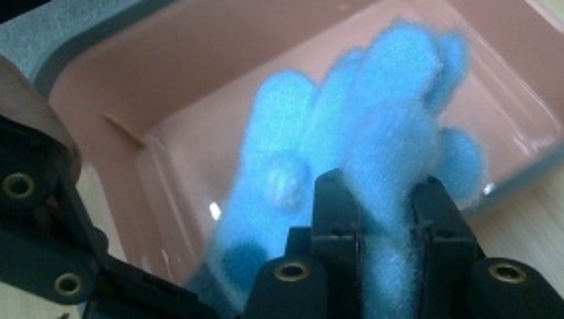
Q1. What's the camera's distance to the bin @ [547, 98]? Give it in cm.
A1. 24.8

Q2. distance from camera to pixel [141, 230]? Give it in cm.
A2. 25.8

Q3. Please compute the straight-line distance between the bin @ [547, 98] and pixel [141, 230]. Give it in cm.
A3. 25.5

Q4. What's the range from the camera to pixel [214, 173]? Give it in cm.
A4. 28.9

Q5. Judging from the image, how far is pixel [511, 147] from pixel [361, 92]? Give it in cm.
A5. 19.7

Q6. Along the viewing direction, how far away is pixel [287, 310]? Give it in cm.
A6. 5.9

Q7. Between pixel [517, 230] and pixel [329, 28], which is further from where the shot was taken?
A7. pixel [329, 28]

